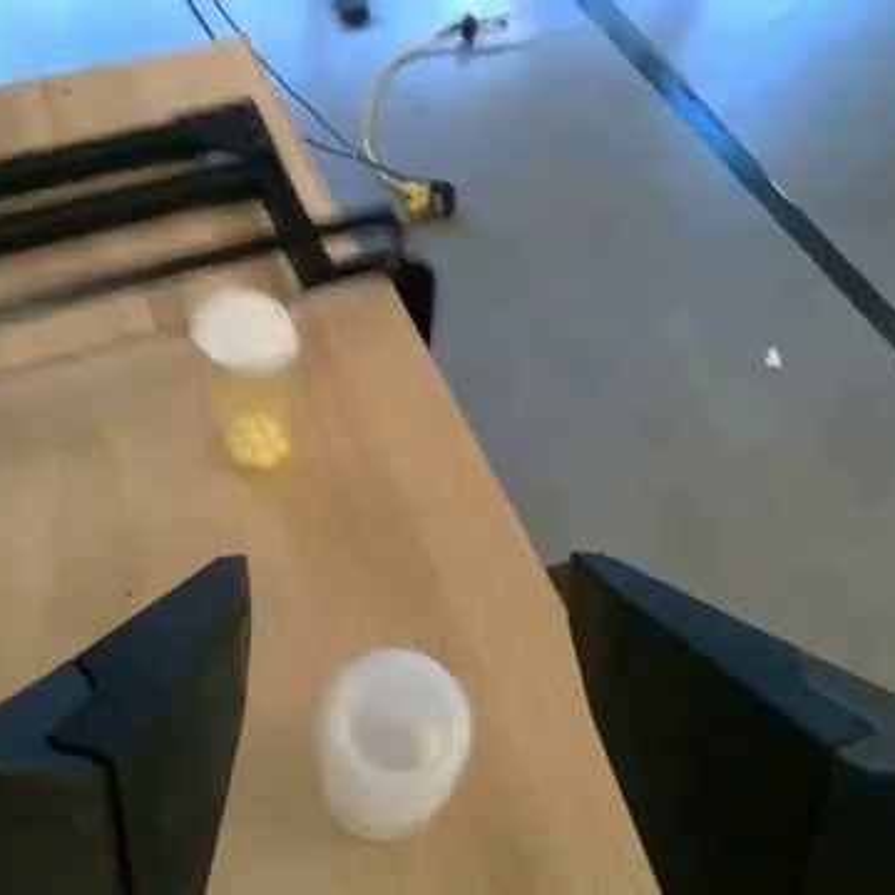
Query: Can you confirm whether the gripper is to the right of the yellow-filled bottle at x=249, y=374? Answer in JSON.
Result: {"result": true}
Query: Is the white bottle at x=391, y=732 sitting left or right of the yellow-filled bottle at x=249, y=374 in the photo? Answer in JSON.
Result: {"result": "right"}
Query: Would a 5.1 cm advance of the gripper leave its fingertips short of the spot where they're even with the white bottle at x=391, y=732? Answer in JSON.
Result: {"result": false}
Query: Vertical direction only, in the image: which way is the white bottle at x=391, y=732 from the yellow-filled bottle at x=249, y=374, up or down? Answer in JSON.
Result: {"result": "down"}
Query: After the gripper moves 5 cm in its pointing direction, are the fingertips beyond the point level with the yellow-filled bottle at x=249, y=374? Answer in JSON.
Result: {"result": false}
